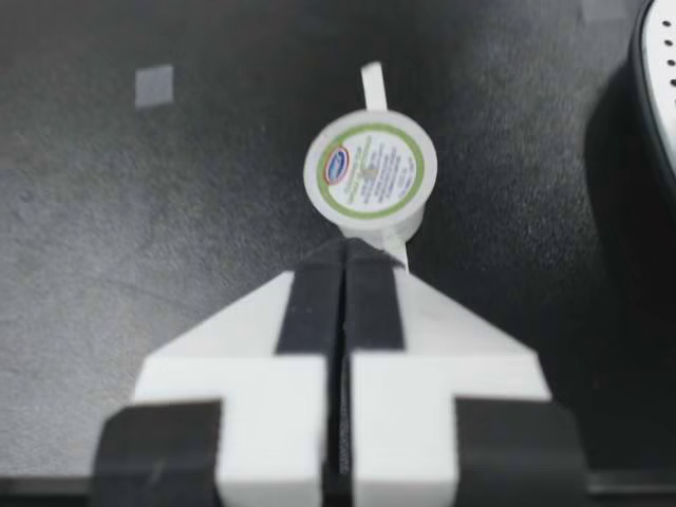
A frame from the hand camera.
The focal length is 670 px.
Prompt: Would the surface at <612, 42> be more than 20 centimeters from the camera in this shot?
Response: Yes.

